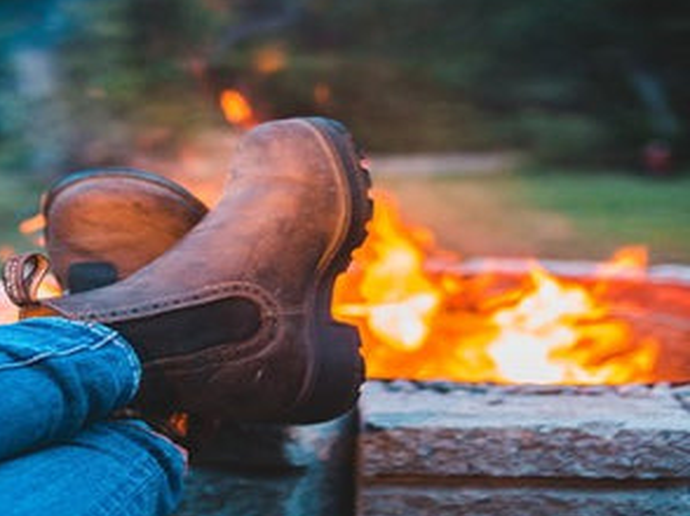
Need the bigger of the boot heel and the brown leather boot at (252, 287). I think the brown leather boot.
